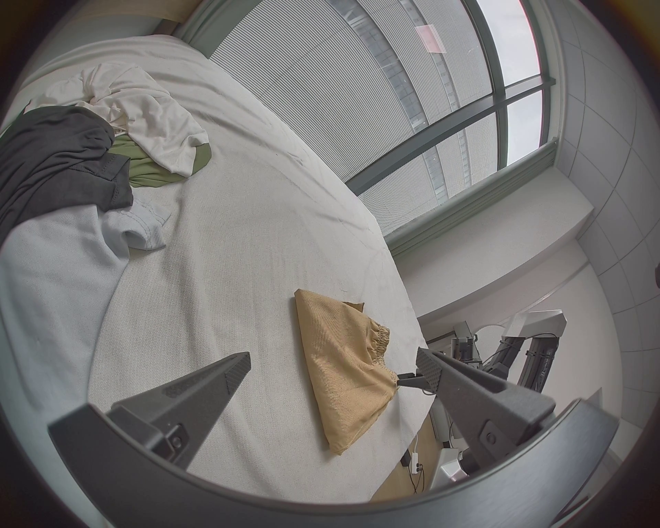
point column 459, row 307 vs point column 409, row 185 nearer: Point column 409, row 185
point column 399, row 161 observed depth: 47.2 inches
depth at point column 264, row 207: 13.3 inches
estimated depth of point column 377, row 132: 43.4 inches
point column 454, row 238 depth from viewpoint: 69.3 inches
